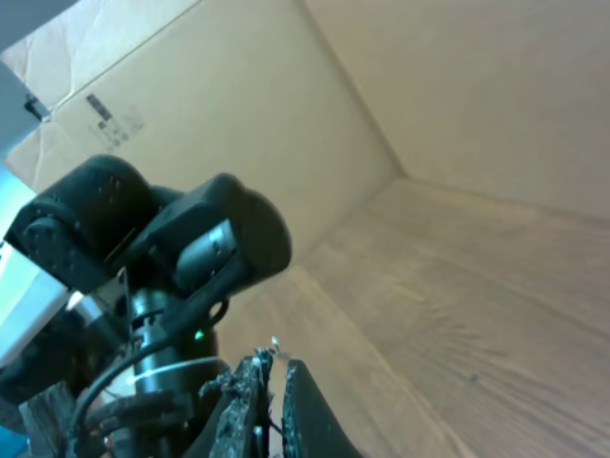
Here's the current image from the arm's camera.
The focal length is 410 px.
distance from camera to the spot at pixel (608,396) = 44.6 cm
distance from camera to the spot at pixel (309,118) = 104.8 cm
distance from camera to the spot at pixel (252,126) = 101.0 cm
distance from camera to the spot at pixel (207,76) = 94.4 cm
